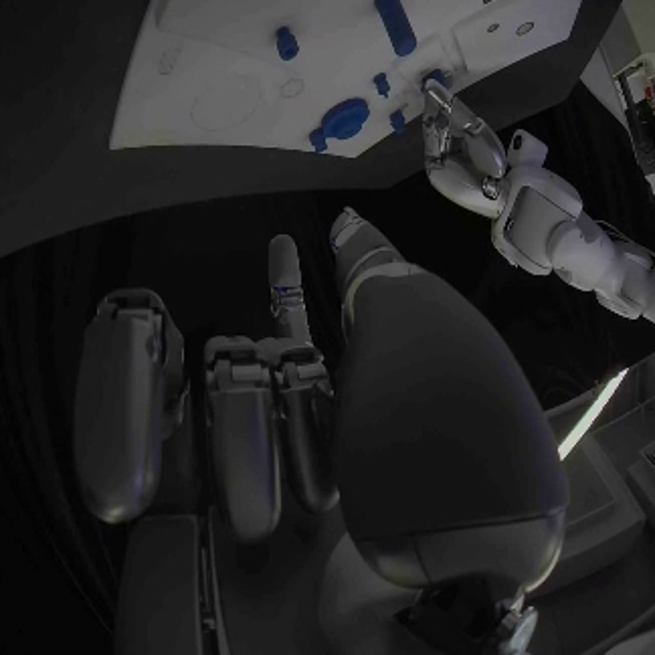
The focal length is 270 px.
- range to point 360,114: 27.7 cm
- distance from point 492,290 to point 360,114: 92.0 cm
- depth at point 279,77: 19.0 cm
